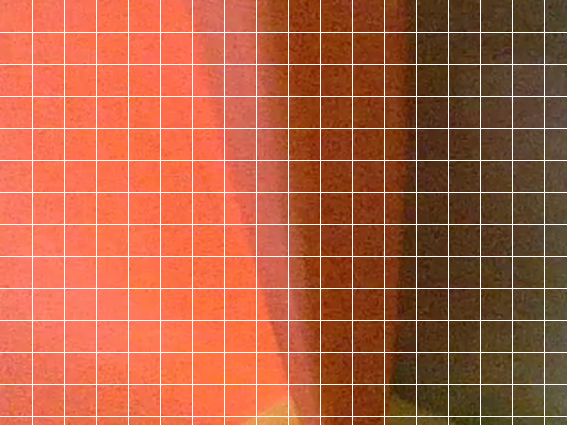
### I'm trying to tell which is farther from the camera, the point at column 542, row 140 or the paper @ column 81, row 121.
The paper @ column 81, row 121.

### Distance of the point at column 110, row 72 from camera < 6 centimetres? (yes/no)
No.

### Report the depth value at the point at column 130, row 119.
11.3 centimetres.

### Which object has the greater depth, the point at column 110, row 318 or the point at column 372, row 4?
The point at column 110, row 318.

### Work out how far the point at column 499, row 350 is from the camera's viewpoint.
7.5 centimetres.

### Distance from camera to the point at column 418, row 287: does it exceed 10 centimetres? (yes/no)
No.

